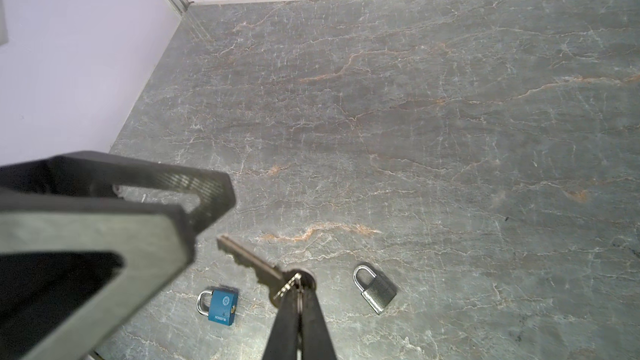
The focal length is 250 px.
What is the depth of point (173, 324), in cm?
37.7
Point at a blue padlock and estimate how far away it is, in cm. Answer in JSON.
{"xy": [223, 305], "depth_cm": 34.8}
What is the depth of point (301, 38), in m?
0.51
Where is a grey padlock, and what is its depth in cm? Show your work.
Location: (379, 293)
Edge pixels: (362, 296), (382, 276)
Span in pixels = √((382 - 362)² + (296 - 276)²) = 28 px
Actual span ≈ 3.2 cm
Depth = focal length · actual span / span in pixels = 250 · 3.2 / 28 = 28.6 cm
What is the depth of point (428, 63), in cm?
39.8
